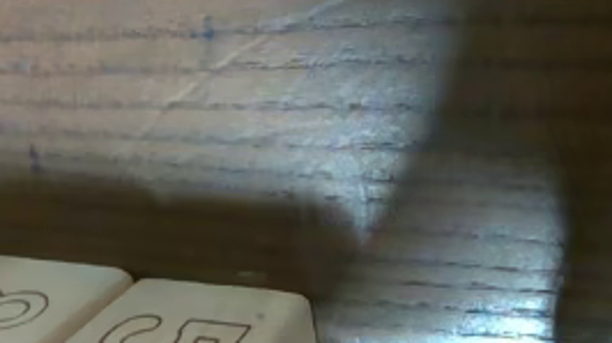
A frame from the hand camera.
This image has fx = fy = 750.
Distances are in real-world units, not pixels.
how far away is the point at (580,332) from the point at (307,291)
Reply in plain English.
Roughly 3.9 centimeters.

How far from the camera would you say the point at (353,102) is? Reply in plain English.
The camera is 9.7 centimeters from the point at (353,102).

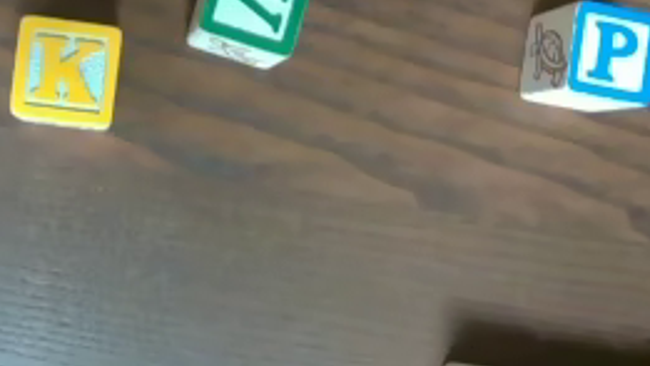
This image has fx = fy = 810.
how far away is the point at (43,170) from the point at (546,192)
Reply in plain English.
Roughly 17.7 centimeters.

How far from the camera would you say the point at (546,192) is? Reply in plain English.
The camera is 30.7 centimeters from the point at (546,192).

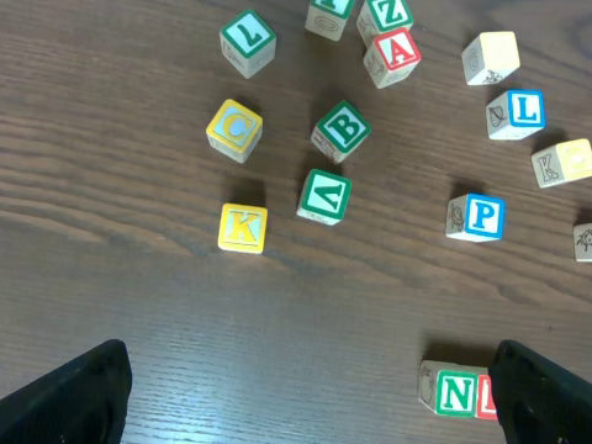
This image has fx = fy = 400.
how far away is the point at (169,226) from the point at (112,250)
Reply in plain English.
Roughly 4.3 centimeters.

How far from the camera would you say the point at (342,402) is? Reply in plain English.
The camera is 29.2 centimeters from the point at (342,402).

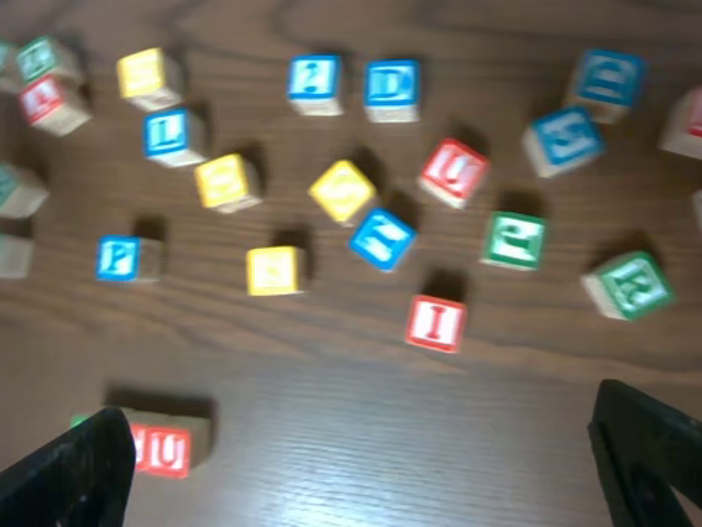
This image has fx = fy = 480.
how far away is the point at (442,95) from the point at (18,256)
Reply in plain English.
Roughly 34.4 centimeters.

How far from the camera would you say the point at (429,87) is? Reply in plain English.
The camera is 32.6 centimeters from the point at (429,87).

